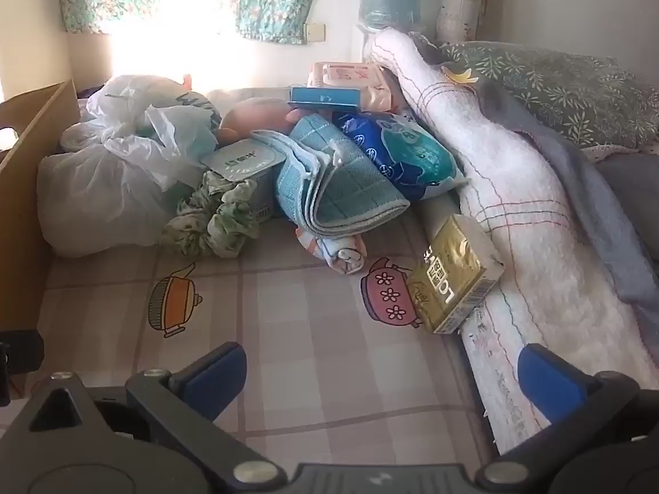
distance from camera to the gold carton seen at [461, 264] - 11.3 inches
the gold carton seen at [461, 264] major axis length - 3.1 inches
